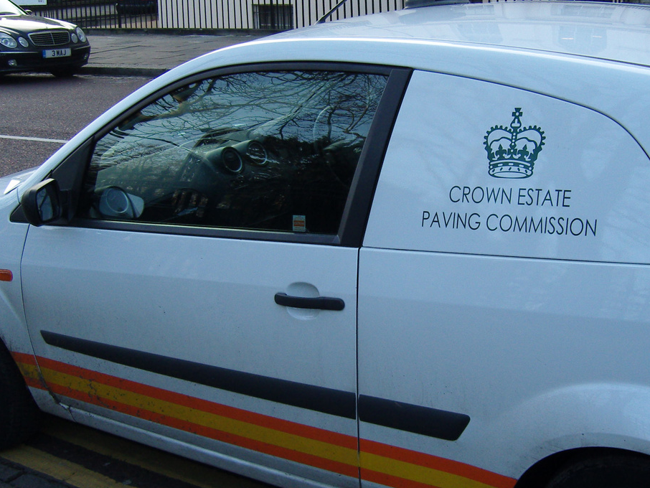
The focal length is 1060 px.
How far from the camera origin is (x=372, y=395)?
9.56 feet

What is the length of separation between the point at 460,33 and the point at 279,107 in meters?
0.60

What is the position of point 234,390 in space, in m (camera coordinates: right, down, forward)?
(-0.27, 0.45, 3.24)

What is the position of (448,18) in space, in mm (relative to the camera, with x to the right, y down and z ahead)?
(390, -709, 3321)

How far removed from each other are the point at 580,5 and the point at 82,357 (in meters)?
2.11

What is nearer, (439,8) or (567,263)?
(567,263)

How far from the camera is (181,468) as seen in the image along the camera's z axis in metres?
4.07

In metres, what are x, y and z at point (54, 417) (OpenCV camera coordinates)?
(-1.13, 0.72, 4.46)

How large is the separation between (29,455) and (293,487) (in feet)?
4.72

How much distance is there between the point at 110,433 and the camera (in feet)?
12.5

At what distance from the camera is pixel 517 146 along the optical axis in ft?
8.72

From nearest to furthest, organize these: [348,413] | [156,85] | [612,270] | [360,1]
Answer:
[612,270] < [348,413] < [156,85] < [360,1]

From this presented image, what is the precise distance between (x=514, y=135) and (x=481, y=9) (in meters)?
1.01

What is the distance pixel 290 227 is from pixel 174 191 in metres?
0.55

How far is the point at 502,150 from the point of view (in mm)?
2680

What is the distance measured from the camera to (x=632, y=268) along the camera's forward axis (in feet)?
8.05

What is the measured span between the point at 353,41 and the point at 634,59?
2.75 ft

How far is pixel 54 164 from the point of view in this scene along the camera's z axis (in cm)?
378

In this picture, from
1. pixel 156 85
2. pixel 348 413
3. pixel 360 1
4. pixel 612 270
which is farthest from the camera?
pixel 360 1

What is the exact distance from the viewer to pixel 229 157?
3350 mm

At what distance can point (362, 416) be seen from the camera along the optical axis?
9.70 feet

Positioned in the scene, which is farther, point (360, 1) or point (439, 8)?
point (360, 1)

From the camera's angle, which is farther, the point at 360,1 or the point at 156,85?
the point at 360,1
